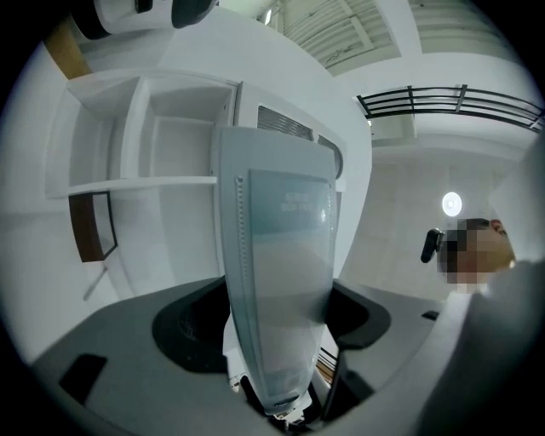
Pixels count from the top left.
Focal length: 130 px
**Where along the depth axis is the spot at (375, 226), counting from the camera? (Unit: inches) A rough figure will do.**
About 109 inches from the camera.

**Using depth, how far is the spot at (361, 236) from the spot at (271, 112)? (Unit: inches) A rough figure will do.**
The distance is about 147 inches.

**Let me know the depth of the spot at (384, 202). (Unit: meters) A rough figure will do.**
The camera is 2.59 meters from the spot at (384, 202).

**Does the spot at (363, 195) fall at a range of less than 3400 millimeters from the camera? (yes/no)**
Yes.

